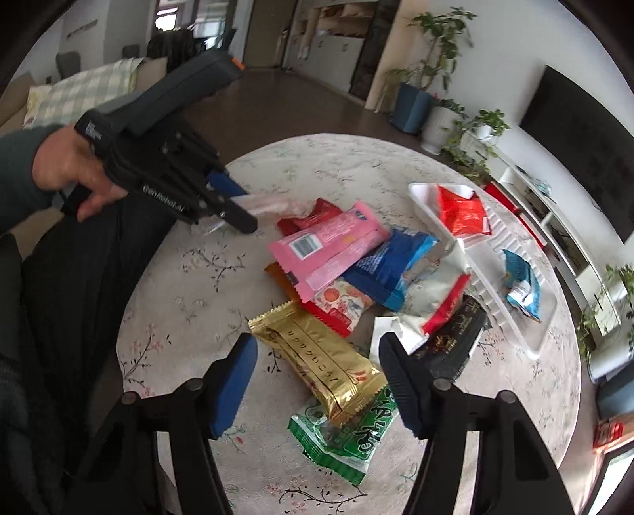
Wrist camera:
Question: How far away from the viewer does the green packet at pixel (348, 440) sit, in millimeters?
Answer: That's 118 mm.

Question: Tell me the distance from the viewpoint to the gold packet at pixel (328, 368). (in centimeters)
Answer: Looks like 13.4 cm.

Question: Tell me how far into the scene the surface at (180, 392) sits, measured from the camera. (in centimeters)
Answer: I'd estimate 6.6 cm.

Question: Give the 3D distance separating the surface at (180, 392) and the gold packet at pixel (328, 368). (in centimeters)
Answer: Approximately 8.7 cm.

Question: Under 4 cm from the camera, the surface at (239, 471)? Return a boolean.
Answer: False

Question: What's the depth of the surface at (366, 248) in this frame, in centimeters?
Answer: 19.7 cm or so.

